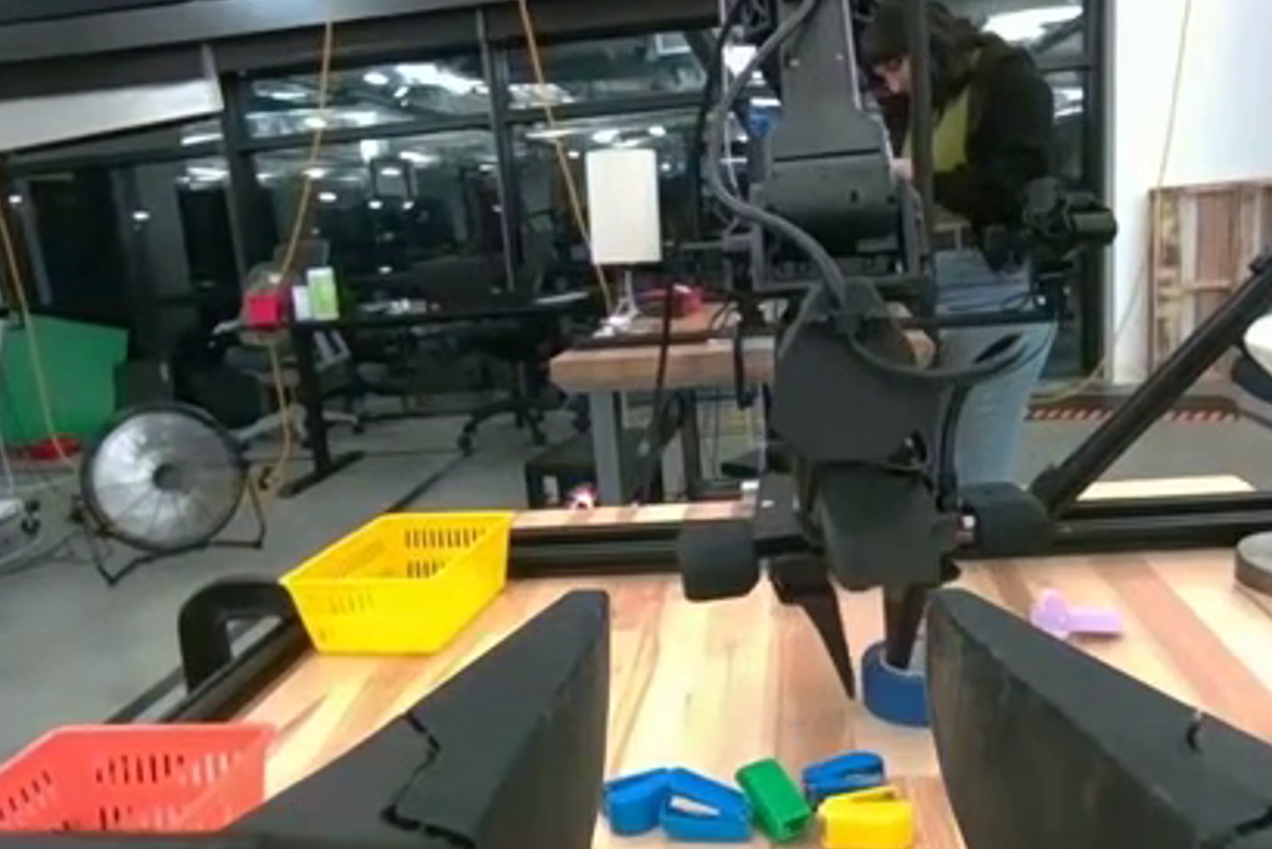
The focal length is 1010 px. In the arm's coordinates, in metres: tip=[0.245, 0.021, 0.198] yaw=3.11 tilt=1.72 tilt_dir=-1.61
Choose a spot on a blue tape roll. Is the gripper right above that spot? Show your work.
Blue tape roll: at (894, 688)
Going straight down, the gripper lands: below the picture
Offset right in the picture ≈ 0.082 m
Offset up in the picture ≈ 0.389 m
Picture right, in the arm's axes = (cos(yaw), sin(yaw)) = (cos(3.11), sin(3.11)) = (-1.000, 0.032)
Picture up, in the arm's axes = (-sin(yaw), cos(yaw)) = (-0.032, -1.000)
Move = offset right × picture right + offset up × picture up = 0.082 × (-1.000, 0.032) + 0.389 × (-0.032, -1.000) = (-0.094, -0.386) m
New position = tip + move = (0.245, 0.021) + (-0.094, -0.386) = (0.151, -0.365) m
Distance to move = √((-0.094)² + (-0.386)²) = 0.397 m
Lined up (within 0.02 m)? 0.397 ≥ 0.02, so no
